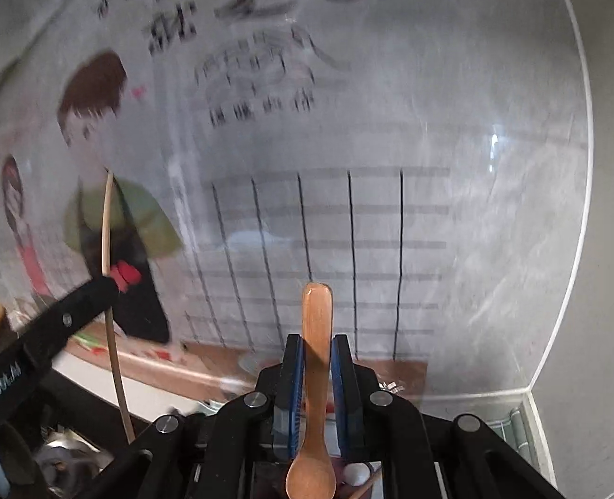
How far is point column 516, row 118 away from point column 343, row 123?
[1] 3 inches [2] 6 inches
2
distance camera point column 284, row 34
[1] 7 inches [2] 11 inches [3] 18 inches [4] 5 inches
1
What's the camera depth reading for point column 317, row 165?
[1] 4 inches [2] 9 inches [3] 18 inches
2
